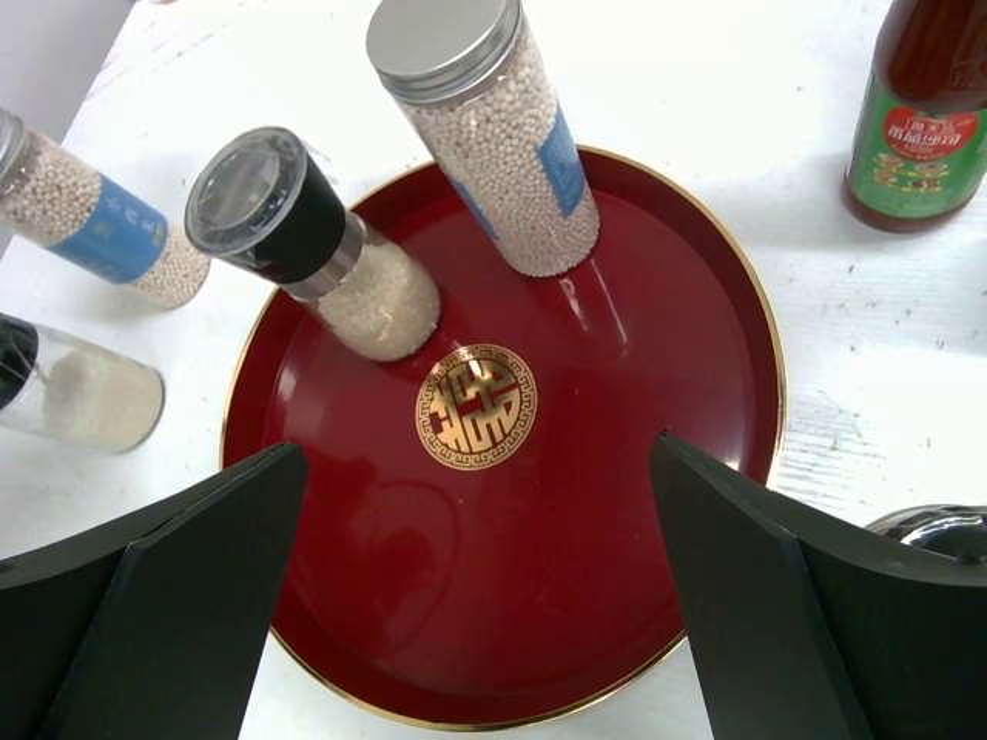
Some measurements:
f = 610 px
forward gap from the fingertips along the tool axis to the sauce bottle at (916, 170): 13.3cm.
side shift to align with the sauce bottle at (916, 170): Right: 17.3cm.
